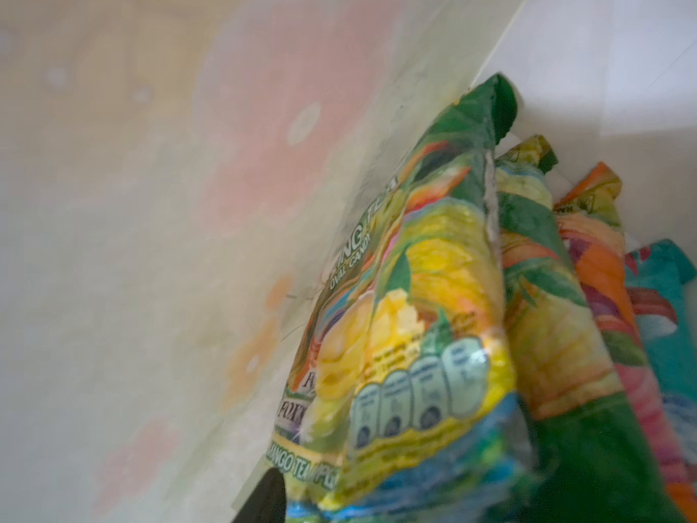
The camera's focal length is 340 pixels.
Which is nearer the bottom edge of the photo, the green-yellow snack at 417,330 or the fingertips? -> the fingertips
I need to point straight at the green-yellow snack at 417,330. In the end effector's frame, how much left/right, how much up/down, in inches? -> 0.5 right, then 1.7 up
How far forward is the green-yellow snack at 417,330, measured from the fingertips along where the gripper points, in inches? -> 0.2
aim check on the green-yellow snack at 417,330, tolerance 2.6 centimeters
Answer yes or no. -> no
